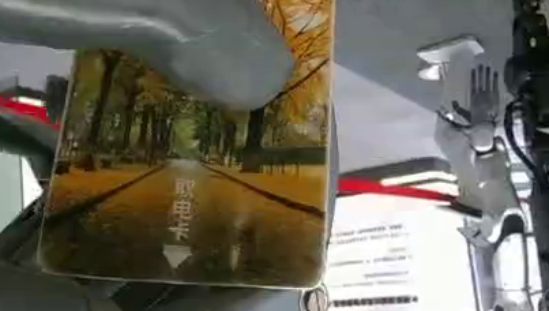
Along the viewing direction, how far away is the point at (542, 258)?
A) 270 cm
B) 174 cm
B
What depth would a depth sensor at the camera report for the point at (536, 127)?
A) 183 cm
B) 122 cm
A
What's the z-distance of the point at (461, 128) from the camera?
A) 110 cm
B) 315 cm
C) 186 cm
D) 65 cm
C
